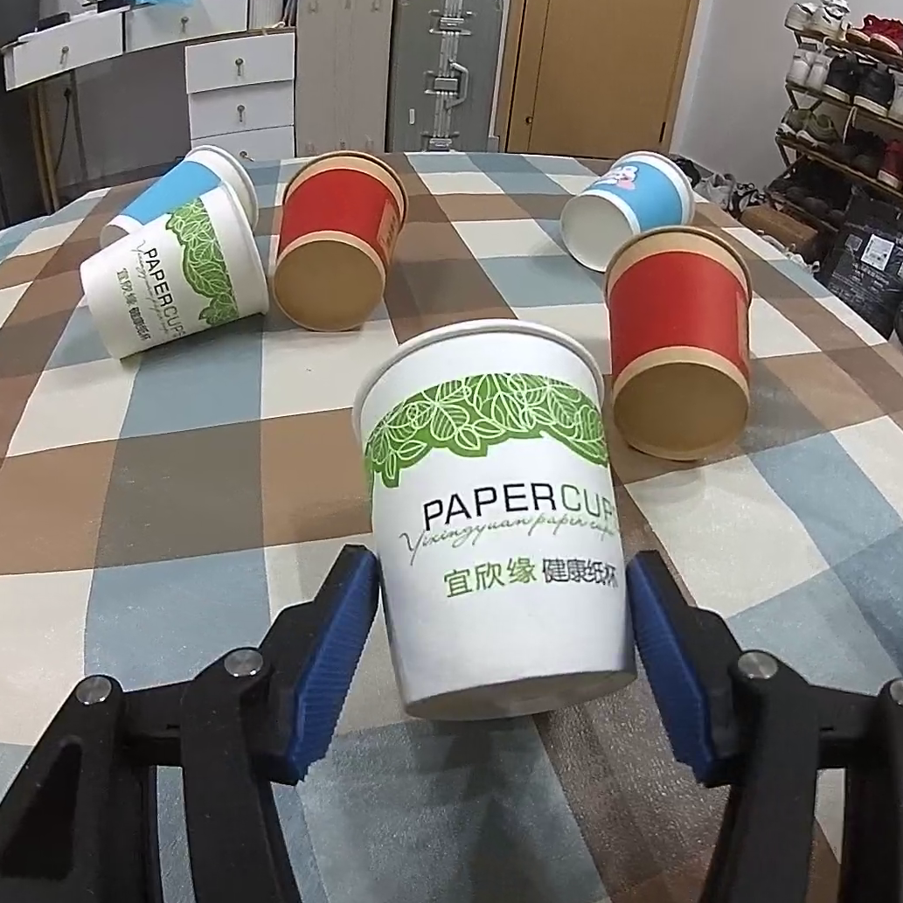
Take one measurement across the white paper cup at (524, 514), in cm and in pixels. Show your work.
Real size ≈ 5.5 cm
Edge pixels: (372, 534), (615, 503)
Size in the image = sqrt((615 - 372)^2 + (534 - 503)^2) = 245 px
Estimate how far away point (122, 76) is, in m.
1.299
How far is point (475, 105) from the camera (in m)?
1.564
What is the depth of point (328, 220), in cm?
22.8
